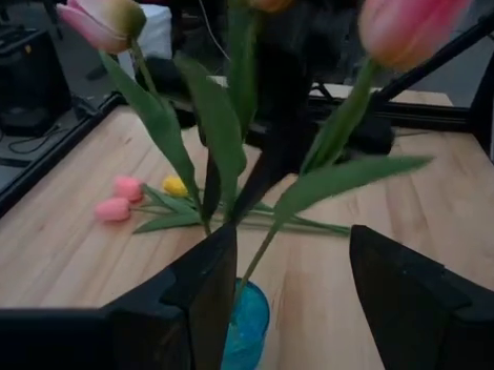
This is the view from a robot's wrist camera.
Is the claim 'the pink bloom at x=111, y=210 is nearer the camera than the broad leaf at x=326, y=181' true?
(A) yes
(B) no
B
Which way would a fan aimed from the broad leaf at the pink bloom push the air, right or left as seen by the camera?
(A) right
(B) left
B
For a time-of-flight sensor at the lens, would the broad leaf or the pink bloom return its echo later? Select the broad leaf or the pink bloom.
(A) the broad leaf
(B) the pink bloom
B
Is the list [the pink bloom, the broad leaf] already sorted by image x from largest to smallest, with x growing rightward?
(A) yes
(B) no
B
